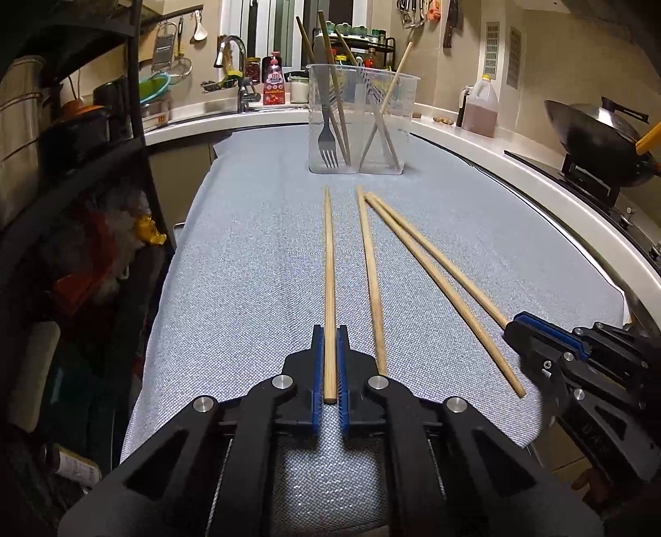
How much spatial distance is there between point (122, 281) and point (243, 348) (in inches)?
28.70

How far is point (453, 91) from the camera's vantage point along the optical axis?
75.9cm

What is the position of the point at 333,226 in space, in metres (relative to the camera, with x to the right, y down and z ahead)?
(0.002, -0.038, 0.223)

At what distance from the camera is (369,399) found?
7.3 cm

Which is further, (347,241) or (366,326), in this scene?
(347,241)

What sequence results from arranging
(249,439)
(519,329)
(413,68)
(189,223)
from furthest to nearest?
1. (413,68)
2. (189,223)
3. (519,329)
4. (249,439)

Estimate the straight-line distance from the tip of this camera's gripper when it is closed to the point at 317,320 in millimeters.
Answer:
15

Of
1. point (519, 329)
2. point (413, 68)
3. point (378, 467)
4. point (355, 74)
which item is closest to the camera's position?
point (378, 467)

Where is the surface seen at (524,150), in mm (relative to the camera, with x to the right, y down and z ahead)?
(720, -442, 665)

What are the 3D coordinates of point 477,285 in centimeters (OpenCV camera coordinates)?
(11.3, 1.3, 17.2)

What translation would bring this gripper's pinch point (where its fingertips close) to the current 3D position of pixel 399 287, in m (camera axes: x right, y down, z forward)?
(0.046, -0.022, 0.036)

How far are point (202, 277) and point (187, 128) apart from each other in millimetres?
683

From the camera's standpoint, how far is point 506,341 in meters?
0.13

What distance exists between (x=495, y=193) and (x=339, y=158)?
0.26m

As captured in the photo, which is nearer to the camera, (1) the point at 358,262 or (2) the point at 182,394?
(2) the point at 182,394

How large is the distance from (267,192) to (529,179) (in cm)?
41.4

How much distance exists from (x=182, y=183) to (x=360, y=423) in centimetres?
86.1

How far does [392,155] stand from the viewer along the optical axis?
1.134ft

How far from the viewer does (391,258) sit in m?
0.19

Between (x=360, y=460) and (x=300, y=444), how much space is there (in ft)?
0.09

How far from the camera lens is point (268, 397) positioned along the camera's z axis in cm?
7.1

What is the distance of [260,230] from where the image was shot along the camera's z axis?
0.21 meters

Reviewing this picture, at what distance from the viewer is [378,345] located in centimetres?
12.9

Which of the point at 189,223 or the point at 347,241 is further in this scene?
the point at 189,223

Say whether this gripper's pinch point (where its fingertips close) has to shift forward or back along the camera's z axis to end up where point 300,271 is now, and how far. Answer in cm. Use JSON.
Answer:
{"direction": "forward", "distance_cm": 4.4}

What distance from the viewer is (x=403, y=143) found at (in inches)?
13.29

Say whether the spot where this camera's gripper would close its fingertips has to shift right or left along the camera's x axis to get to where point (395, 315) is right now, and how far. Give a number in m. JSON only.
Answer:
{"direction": "right", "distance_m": 0.039}
